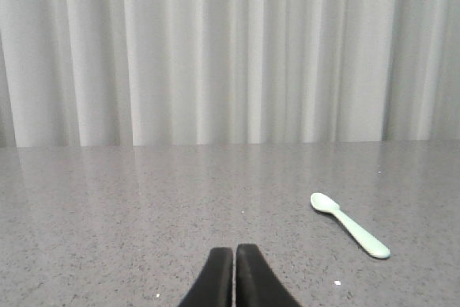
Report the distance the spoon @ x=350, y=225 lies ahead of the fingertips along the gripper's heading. approx. 29.4 cm
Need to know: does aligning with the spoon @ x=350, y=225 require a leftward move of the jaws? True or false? false
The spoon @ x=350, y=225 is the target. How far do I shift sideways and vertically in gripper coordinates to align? right: 14.1 cm and down: 14.9 cm
